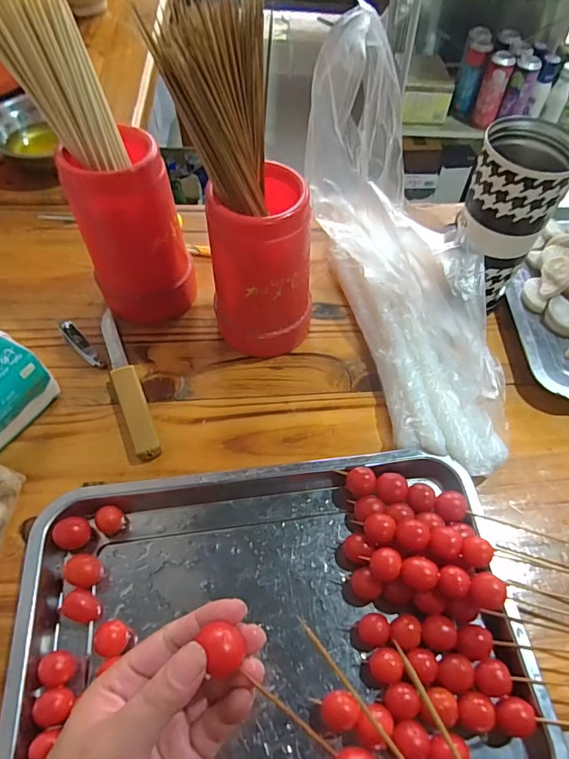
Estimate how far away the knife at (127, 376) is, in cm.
43.1
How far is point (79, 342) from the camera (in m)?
0.446
